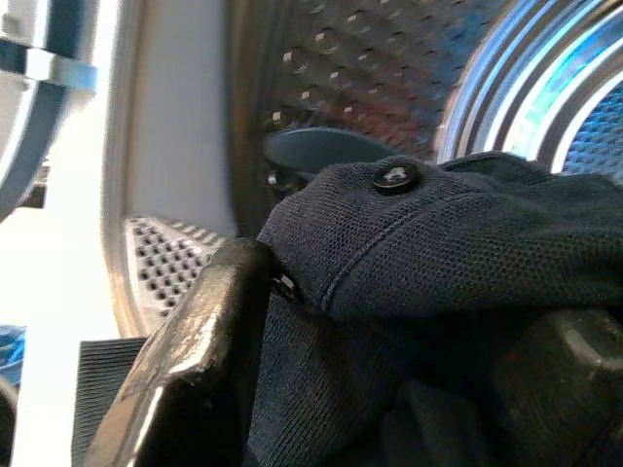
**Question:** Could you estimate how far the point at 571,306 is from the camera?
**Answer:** 6.5 centimetres

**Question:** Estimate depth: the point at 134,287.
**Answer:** 20.4 centimetres

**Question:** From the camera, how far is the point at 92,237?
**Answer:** 20.6 centimetres

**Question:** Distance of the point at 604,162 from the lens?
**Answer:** 51.4 centimetres

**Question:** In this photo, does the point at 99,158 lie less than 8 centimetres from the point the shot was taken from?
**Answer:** No

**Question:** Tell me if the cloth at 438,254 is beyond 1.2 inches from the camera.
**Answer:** Yes

